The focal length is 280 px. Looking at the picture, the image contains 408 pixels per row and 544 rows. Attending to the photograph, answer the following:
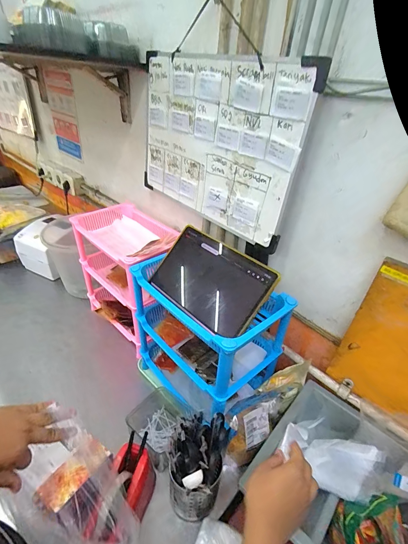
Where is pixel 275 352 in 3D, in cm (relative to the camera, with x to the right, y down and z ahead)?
(15.3, 17.2, 60.3)

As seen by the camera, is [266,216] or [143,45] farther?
[143,45]

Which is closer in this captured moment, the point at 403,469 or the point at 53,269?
the point at 403,469

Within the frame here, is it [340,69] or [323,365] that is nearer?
[340,69]

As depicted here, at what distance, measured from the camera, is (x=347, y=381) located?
1.998 ft

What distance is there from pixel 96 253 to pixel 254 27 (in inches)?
26.97

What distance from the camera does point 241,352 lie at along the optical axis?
0.66m

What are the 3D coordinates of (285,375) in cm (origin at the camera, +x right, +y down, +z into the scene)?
(17.3, 21.9, 59.9)

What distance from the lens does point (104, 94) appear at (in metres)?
0.80

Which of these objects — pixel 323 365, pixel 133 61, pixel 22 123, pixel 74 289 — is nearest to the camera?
pixel 323 365

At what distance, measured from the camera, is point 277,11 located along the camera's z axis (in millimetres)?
486

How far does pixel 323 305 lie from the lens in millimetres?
629

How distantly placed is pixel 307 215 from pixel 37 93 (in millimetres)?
1195

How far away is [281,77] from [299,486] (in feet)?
2.09

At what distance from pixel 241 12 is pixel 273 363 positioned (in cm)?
70.6

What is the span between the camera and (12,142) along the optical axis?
1608mm

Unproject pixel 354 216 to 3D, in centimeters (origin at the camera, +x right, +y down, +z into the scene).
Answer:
(28.1, -10.3, 52.6)

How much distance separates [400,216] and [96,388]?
0.83 meters

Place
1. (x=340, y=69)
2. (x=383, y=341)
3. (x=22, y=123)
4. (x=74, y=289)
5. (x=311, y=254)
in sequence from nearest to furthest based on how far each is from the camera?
(x=340, y=69), (x=383, y=341), (x=311, y=254), (x=74, y=289), (x=22, y=123)

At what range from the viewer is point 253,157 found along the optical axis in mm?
568

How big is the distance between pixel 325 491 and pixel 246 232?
1.647 feet

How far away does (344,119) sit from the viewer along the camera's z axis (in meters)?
0.48

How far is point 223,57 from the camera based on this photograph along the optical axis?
56.8 cm
